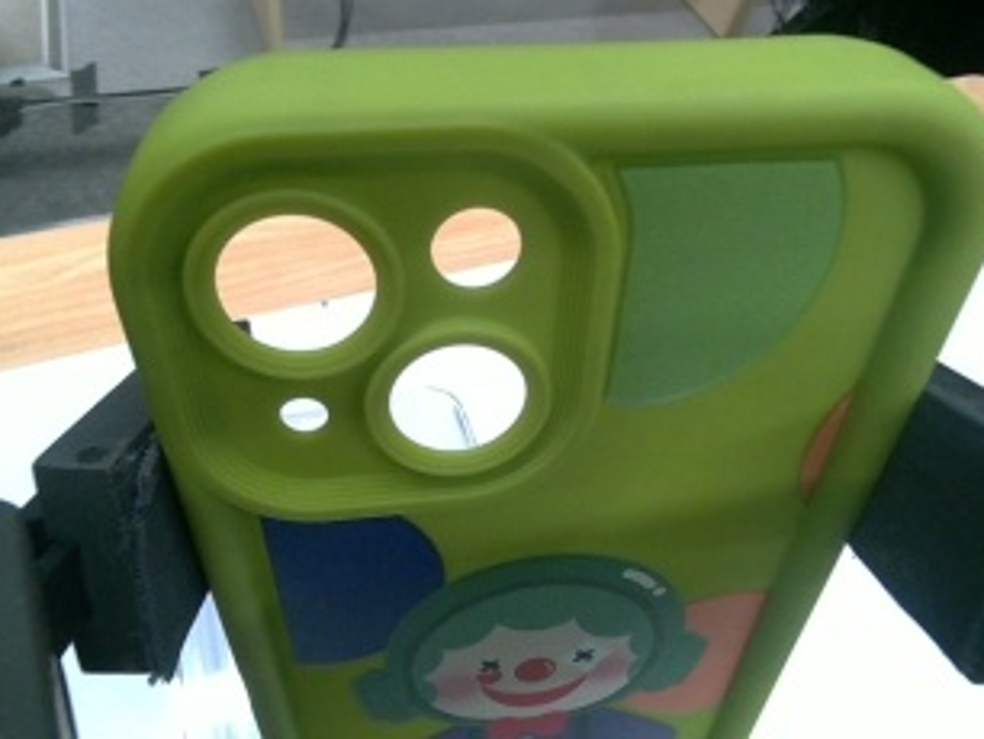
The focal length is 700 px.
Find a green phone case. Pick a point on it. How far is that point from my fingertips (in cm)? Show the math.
Where the fingertips would meet: pixel (516, 366), depth ≈ 11.2 cm
Green phone case: pixel (673, 448), depth ≈ 7.4 cm
Forward = object depth - fingertip depth = 7.4 - 11.2 = -3.8 cm
Right of the fingertips ≈ 1.3 cm
Down from the fingertips ≈ 0.8 cm
Straight-line distance = √(forward² + right² + down²) = √((-3.8)² + 1.3² + 0.8²) = 4.1 cm
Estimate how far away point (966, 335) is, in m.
0.382
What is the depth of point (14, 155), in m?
1.368
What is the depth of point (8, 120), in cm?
142.5
